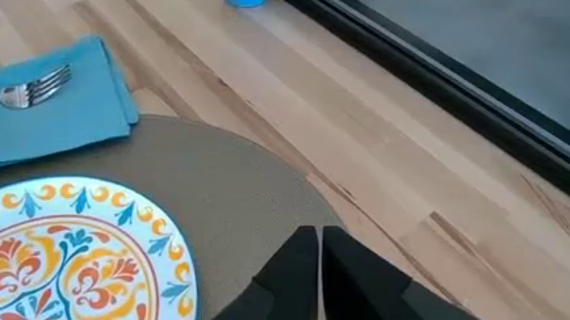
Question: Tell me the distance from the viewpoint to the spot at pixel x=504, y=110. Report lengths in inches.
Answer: 14.8 in

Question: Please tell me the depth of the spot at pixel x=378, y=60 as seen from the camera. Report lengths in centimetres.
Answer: 43.6 cm

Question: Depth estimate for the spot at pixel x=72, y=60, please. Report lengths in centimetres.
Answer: 41.2 cm

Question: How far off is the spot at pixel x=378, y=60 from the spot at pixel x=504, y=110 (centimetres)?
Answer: 12.9 cm

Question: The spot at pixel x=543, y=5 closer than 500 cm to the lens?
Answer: Yes

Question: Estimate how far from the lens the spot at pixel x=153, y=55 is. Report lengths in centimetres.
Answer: 43.8 cm

